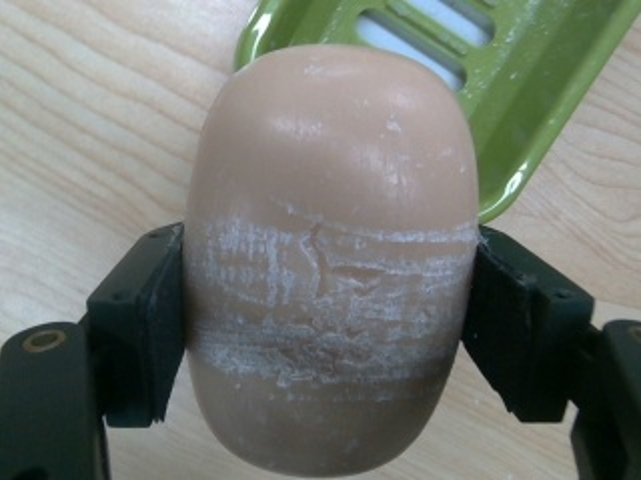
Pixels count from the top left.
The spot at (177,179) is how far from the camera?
15.7 centimetres.
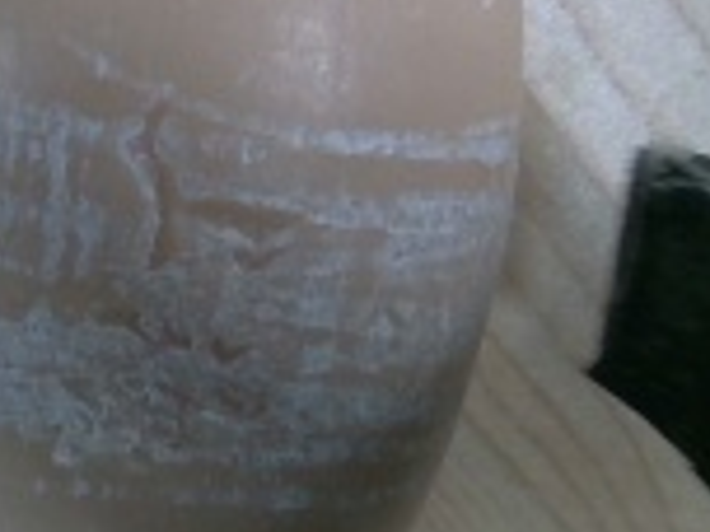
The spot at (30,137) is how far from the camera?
6.9 centimetres.
